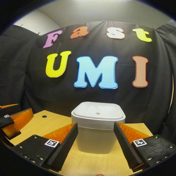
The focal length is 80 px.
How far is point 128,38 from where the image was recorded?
0.518 meters

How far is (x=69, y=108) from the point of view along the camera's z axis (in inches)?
27.86

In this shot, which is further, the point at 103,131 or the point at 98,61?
the point at 98,61

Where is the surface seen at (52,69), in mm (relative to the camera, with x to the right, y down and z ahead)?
(-355, -212, 708)

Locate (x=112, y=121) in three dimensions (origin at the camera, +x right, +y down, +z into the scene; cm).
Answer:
(7.6, 12.1, 22.1)

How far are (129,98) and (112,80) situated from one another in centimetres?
22.7

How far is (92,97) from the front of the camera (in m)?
0.620

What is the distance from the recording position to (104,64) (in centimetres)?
57.0

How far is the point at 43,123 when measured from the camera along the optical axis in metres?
0.529

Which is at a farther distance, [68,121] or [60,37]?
[60,37]

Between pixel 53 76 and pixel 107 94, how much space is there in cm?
53.8

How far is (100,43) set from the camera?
0.592 meters

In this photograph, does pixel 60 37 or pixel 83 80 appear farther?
pixel 60 37

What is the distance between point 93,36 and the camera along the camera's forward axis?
0.615 m

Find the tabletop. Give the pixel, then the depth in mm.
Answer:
(41, 126), 484 mm

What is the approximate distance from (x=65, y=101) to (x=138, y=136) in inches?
27.25

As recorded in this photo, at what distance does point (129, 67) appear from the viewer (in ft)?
1.734

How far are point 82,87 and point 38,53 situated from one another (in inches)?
32.59
